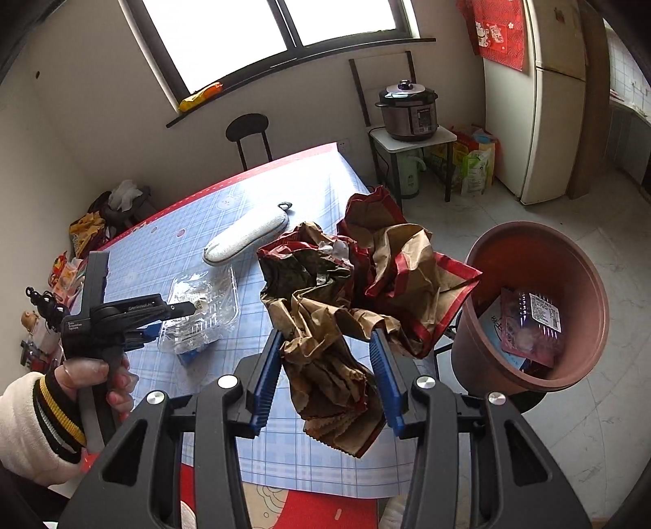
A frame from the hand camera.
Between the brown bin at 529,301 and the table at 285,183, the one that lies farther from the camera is the table.
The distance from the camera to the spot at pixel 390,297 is 140 mm.
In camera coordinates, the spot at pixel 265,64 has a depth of 1004 mm.
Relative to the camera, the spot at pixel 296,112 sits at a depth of 1175 mm.
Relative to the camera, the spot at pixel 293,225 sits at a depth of 406 mm.
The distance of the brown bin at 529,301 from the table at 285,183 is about 507 mm.
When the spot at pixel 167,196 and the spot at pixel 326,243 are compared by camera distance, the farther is the spot at pixel 167,196.
